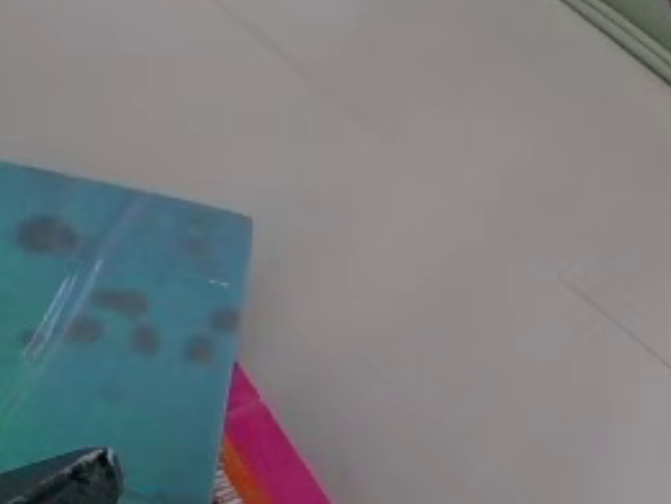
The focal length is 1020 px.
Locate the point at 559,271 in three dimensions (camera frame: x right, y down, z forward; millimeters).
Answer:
(69, 6, 310)

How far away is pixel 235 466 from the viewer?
7.98 inches

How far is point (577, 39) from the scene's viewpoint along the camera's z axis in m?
0.409

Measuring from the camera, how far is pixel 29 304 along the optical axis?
0.609 ft

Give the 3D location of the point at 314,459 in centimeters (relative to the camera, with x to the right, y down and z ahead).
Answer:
(-0.5, 4.7, 22.5)

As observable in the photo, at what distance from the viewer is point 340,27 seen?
362mm

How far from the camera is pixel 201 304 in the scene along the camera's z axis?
0.196 metres

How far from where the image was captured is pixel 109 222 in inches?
8.04

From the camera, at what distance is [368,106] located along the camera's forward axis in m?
0.336

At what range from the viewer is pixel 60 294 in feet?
0.620

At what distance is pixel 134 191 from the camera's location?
8.31 inches

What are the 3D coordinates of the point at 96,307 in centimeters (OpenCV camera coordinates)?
(-4.4, 1.1, 18.9)
